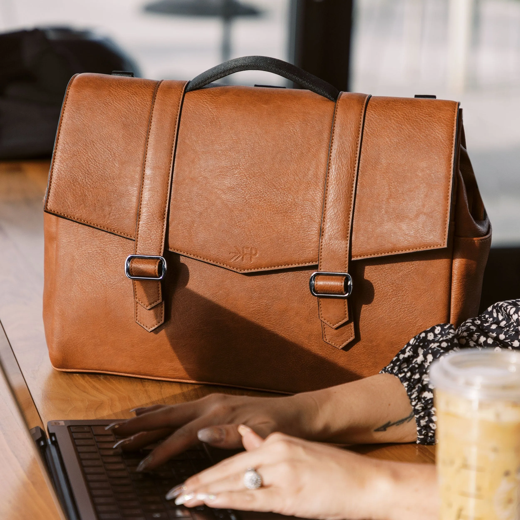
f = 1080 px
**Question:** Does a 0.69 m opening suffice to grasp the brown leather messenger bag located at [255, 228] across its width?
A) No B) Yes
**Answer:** B)

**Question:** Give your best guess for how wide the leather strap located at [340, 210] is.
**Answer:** 0.027 m

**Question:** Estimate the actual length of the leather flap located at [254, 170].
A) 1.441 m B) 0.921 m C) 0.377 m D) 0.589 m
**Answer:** C)

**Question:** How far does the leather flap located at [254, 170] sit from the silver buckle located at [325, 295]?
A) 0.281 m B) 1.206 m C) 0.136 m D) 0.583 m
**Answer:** C)

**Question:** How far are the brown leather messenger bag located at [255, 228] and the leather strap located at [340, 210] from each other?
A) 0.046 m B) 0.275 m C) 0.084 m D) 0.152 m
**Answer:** C)

